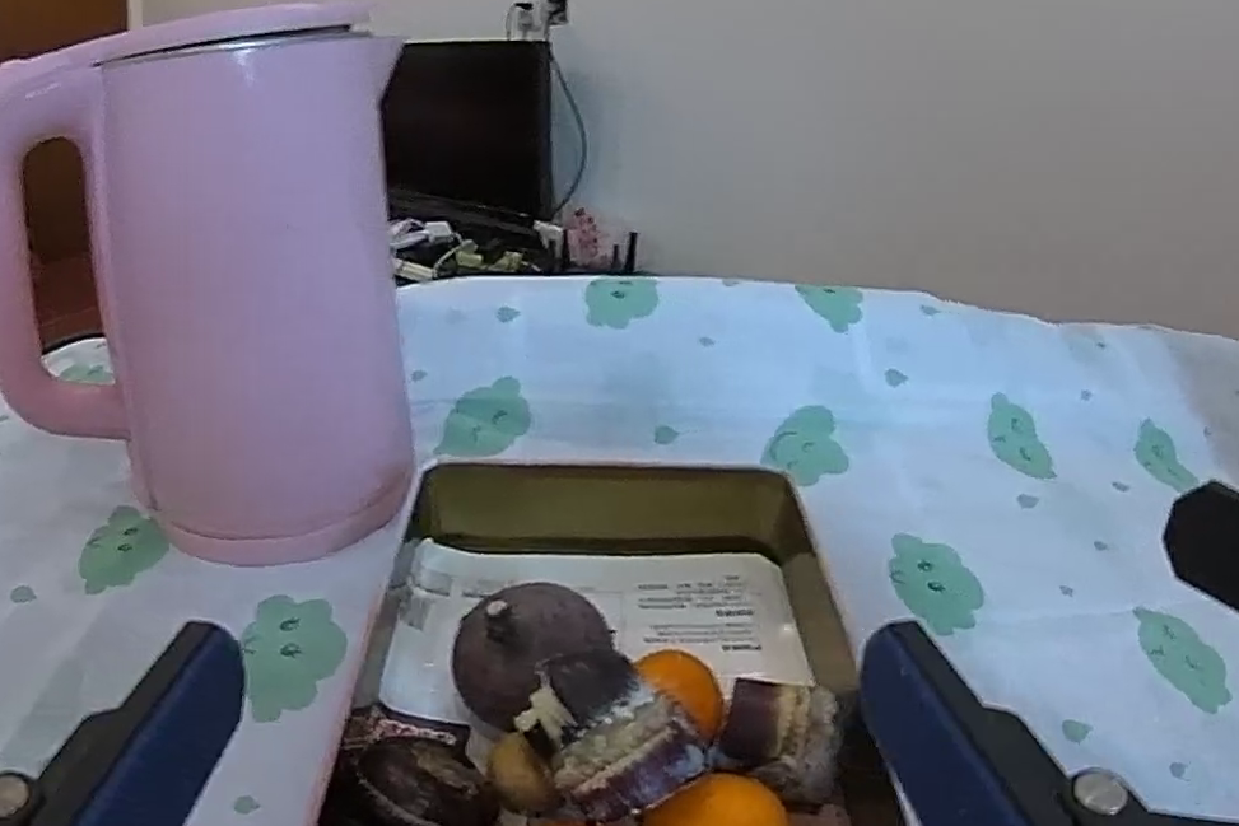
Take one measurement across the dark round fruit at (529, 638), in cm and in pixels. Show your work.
Physical size ≈ 4.9 cm
Endpoints: (458, 693), (582, 597)
Size in pixels = sqrt((582 - 458)^2 + (693 - 597)^2) = 157 px
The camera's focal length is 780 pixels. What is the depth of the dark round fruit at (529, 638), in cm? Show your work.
Depth = focal length * physical size / size in pixels = 780 * 4.9 / 157 = 24.3 cm
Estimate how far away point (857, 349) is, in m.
0.446
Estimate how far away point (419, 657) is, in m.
0.264
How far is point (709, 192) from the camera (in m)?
1.631
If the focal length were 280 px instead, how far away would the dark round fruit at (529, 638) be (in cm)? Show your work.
Depth = focal length * physical size / size in pixels = 280 * 4.9 / 157 = 8.7 cm
